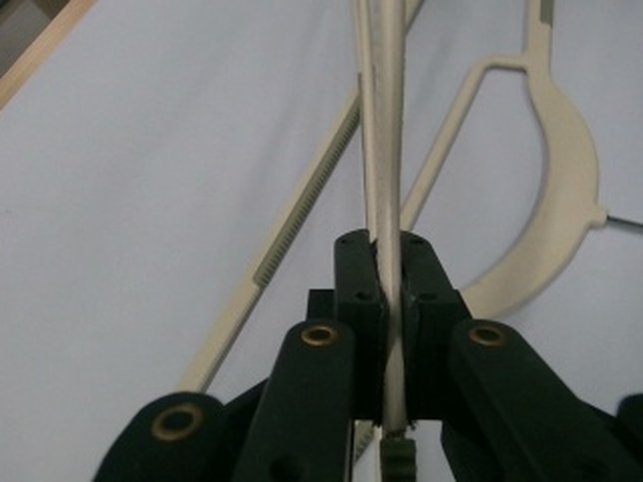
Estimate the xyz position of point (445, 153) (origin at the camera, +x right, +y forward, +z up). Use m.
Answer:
(0.057, 0.201, 0.041)

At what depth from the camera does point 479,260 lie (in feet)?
0.567

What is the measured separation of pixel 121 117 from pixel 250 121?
0.341 ft

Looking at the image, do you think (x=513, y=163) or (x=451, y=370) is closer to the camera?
(x=451, y=370)

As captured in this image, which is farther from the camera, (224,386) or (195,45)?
(195,45)

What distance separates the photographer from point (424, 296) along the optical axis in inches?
3.25

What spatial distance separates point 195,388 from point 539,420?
16.0cm

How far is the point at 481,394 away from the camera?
6.1 centimetres

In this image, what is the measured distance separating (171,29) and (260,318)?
0.252 meters

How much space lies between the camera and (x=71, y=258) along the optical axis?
25.0 centimetres

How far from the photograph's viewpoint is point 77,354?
217 mm

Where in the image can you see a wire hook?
[567,171]

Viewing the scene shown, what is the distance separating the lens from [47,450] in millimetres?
197

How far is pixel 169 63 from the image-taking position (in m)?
0.310

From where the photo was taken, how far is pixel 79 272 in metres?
0.243

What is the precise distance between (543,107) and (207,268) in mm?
174

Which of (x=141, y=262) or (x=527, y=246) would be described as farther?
(x=141, y=262)

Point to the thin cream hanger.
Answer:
(380, 151)

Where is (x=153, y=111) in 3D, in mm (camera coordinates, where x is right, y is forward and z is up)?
(-110, 289, 85)
